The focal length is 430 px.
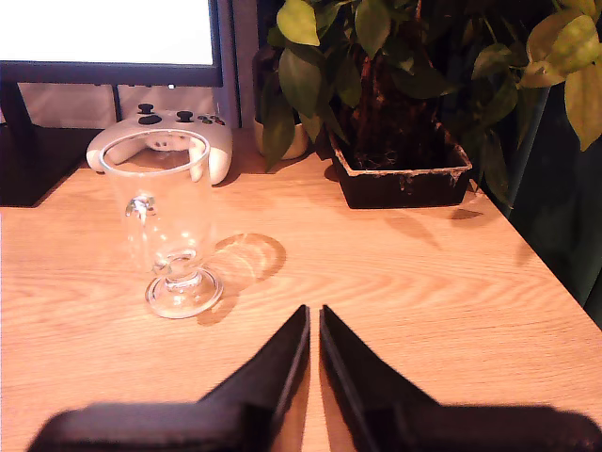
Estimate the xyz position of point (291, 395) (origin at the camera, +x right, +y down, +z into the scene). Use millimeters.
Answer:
(-3, 36, 90)

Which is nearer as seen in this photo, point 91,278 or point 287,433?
point 287,433

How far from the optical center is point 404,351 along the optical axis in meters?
0.276

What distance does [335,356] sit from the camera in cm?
9.7

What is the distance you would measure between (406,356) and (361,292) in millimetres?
61

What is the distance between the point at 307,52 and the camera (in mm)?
387

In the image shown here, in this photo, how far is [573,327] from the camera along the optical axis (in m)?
0.304

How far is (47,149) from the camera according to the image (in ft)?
1.551

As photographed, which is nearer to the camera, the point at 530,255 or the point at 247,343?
the point at 247,343

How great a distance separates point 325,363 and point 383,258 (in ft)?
0.839

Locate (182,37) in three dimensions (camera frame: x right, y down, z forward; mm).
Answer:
(-105, -159, 362)

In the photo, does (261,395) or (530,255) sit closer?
(261,395)

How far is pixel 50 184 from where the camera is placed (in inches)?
16.38

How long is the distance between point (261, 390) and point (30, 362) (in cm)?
23.6

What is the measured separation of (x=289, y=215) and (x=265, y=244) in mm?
50

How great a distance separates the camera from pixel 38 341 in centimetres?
26.6

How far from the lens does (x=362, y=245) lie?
0.369m
